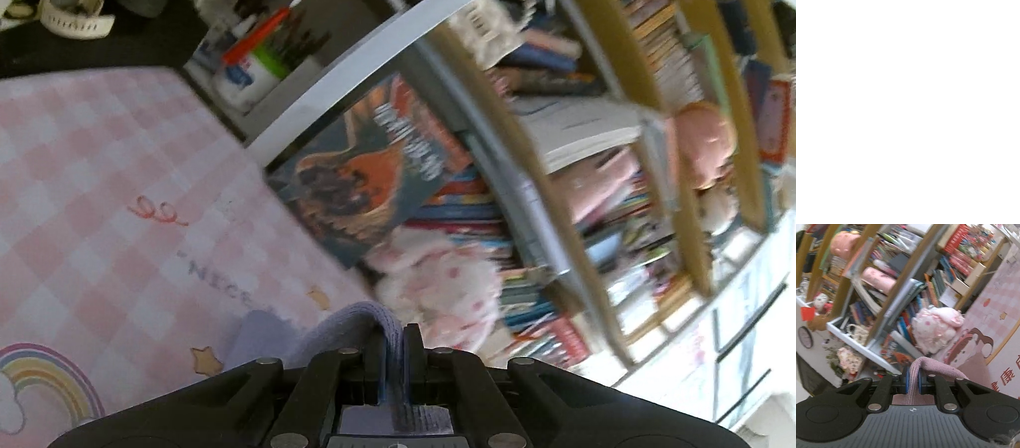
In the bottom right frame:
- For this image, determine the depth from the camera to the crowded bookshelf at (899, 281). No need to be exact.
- Approximately 53 centimetres.
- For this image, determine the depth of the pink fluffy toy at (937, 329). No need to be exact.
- Approximately 49 centimetres.
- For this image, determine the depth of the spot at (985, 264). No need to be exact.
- Approximately 43 centimetres.
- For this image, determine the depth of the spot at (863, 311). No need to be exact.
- Approximately 70 centimetres.
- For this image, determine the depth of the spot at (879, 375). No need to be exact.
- Approximately 80 centimetres.
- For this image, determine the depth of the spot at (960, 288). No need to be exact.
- Approximately 51 centimetres.
